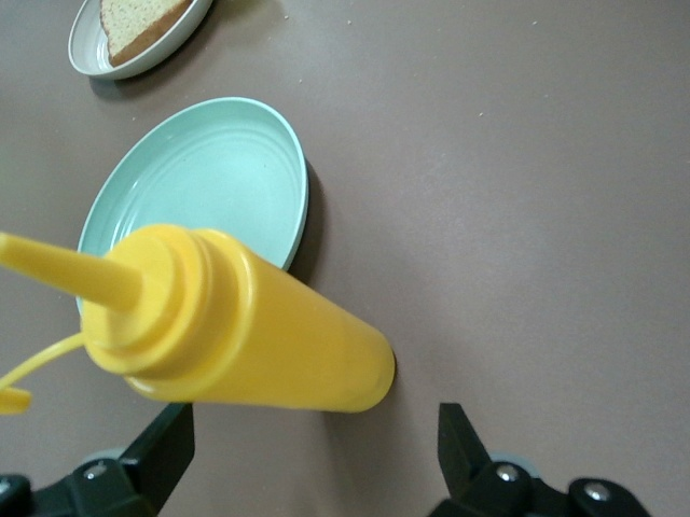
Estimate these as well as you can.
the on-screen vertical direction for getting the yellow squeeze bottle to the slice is up
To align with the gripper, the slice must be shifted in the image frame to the right.
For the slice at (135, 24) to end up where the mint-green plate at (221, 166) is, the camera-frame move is 12 cm right, 17 cm down and 10 cm back.
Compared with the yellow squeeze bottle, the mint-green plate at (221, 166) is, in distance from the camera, farther.
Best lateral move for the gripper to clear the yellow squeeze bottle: right.
